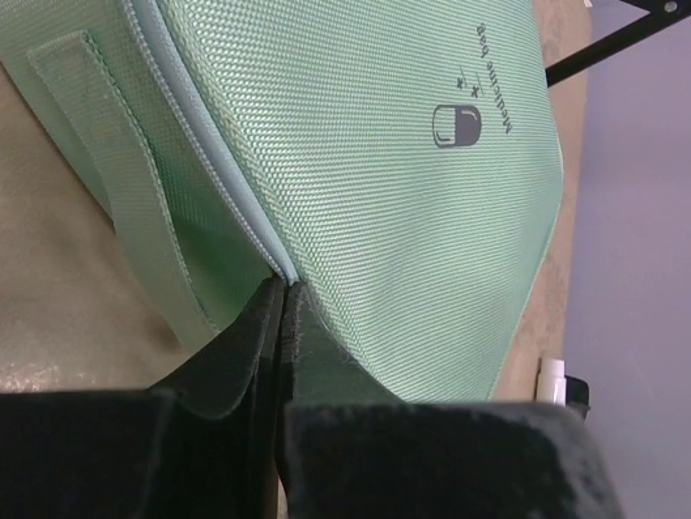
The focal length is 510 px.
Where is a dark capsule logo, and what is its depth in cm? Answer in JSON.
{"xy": [456, 123], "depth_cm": 19.6}
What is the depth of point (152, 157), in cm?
13.1
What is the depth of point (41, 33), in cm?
13.5
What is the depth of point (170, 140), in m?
0.124
